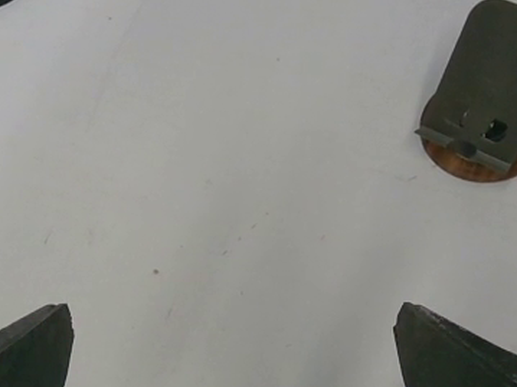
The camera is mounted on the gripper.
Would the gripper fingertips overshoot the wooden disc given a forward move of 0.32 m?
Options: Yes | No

Yes

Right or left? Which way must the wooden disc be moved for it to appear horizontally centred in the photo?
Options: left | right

left

